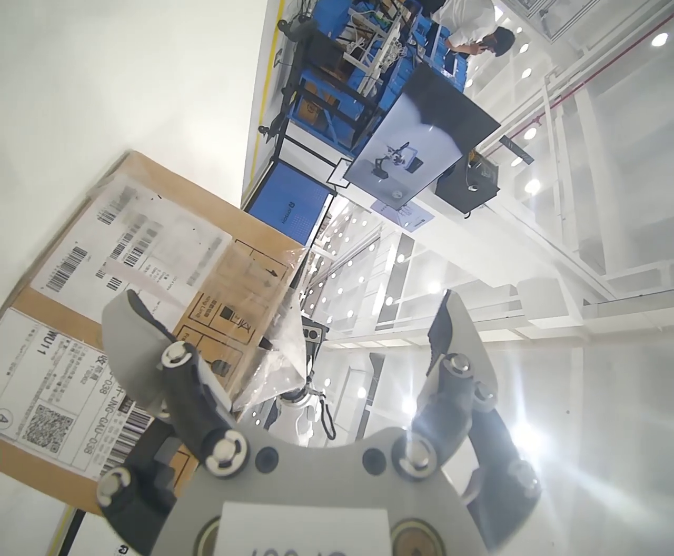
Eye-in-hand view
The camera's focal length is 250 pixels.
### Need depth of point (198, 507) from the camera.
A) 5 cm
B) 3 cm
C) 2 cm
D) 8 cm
A) 5 cm

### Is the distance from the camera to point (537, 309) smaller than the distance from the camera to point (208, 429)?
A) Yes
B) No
B) No

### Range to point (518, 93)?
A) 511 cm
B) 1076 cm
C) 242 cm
A) 511 cm

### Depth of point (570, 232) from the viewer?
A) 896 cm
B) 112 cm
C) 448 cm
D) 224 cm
C) 448 cm

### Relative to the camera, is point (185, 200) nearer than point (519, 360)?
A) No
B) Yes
B) Yes

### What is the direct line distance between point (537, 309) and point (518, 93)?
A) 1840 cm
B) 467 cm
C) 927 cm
B) 467 cm

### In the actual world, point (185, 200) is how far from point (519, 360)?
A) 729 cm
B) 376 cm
A) 729 cm

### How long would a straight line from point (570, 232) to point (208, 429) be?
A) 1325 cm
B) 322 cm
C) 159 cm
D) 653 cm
D) 653 cm

